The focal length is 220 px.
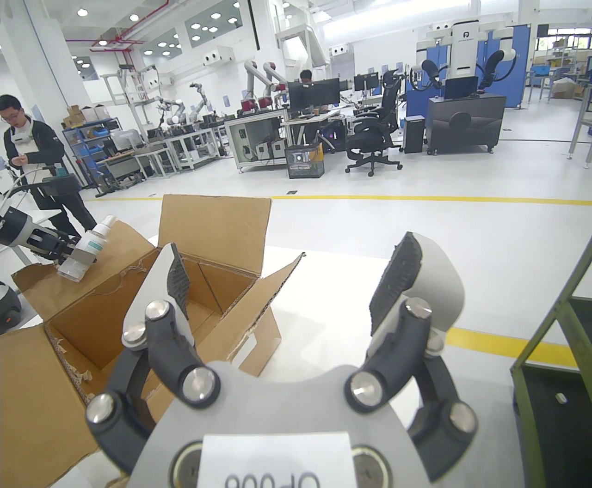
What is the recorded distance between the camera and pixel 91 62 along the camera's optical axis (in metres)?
5.823

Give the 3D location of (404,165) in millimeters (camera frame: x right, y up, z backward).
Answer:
(1606, 956, -2852)

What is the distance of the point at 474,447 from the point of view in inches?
24.50

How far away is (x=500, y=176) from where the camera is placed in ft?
6.983

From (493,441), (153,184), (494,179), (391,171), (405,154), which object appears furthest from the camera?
(153,184)

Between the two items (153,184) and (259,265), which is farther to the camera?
(153,184)

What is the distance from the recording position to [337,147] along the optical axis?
3.948m

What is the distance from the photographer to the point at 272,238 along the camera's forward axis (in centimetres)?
194.8

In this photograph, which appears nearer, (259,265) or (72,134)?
(259,265)

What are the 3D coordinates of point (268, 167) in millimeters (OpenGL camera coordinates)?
(-281, 1272, -4029)

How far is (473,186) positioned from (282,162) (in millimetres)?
2581

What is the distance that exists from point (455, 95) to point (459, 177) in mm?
1511

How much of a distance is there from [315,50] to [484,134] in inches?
173.64

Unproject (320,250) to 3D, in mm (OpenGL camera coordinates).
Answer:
(271, -103, -1668)

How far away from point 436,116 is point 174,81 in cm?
729.9

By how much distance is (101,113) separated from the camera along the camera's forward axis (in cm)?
497.0

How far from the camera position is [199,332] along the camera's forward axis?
1.547ft

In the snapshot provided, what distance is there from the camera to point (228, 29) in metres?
5.743

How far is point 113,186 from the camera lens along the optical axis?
16.122 ft

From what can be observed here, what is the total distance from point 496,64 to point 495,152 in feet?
3.655

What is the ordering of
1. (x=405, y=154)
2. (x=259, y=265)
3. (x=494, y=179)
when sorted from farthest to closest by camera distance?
(x=405, y=154) → (x=494, y=179) → (x=259, y=265)

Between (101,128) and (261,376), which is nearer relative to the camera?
(261,376)

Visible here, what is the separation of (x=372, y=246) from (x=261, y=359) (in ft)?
4.597
